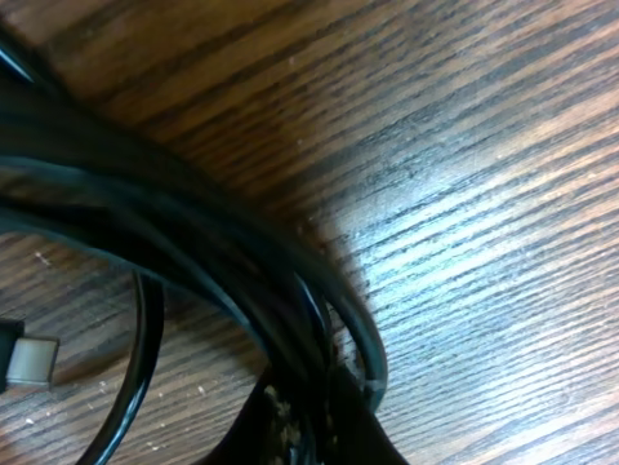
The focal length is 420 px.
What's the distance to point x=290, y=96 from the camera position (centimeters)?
6.6 centimetres

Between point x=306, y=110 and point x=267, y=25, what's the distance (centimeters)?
1.4 centimetres

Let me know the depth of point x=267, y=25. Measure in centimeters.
6.1 centimetres

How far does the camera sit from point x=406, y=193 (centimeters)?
7.5 centimetres

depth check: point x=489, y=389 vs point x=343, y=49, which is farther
point x=489, y=389

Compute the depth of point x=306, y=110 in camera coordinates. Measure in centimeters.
6.7 centimetres

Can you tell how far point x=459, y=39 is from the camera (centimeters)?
6.3 centimetres

